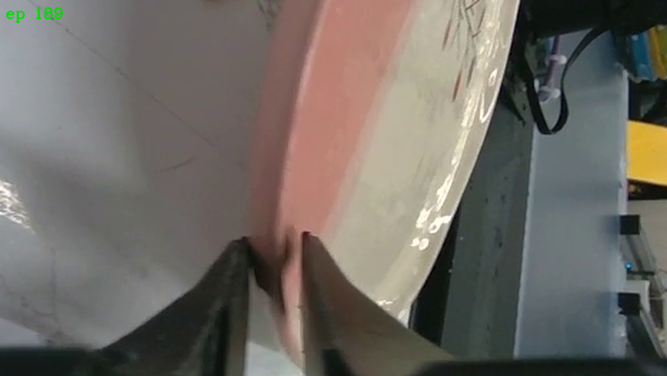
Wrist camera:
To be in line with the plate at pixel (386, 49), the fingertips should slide 3.4 cm to the right.
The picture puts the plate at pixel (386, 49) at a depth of 16.9 cm.
